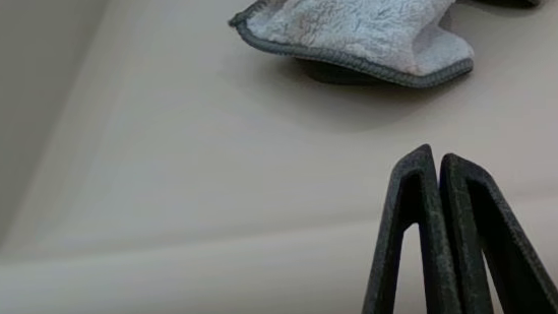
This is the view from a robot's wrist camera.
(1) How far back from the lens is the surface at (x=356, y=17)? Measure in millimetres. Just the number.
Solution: 253
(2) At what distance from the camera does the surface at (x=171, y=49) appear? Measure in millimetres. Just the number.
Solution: 335
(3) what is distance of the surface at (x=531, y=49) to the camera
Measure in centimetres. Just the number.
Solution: 28.5
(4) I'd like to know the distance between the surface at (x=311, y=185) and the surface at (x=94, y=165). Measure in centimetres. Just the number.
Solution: 8.9
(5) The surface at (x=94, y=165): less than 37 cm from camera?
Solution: yes
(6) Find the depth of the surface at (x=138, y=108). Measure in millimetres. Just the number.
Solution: 300
